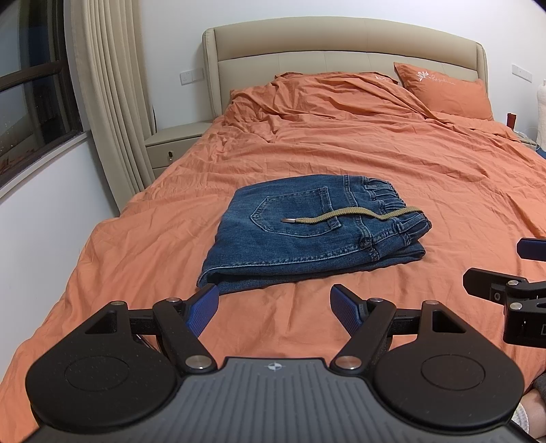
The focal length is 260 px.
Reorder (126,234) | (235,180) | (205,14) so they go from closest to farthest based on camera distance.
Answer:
(126,234), (235,180), (205,14)

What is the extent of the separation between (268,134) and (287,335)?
2.518ft

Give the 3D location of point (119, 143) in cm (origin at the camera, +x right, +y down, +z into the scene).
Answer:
(-80.9, -44.3, 109.0)

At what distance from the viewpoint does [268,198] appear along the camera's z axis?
0.451m

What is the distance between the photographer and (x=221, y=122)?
125.3 cm

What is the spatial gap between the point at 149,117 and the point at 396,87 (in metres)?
1.493

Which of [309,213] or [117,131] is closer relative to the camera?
[309,213]

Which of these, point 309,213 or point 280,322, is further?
point 309,213

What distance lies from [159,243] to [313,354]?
292 millimetres

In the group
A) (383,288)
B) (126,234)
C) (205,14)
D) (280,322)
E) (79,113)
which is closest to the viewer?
(280,322)

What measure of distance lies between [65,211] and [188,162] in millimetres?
762

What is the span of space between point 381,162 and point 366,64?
39.76 inches

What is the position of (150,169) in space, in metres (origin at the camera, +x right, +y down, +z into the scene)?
(-0.734, -0.349, 1.345)

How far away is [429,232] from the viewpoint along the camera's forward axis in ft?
1.251

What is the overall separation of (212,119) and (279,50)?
0.615 m

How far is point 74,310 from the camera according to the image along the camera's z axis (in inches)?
10.19

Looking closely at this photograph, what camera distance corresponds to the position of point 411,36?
1042mm

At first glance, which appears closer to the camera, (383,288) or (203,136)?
(383,288)

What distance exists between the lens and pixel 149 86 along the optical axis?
139.8cm

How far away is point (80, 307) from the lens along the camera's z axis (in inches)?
10.48

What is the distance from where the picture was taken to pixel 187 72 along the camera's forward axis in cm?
136.5

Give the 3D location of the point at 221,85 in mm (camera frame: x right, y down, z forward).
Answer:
(-313, -848, 1311)

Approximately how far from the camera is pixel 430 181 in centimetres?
52.3
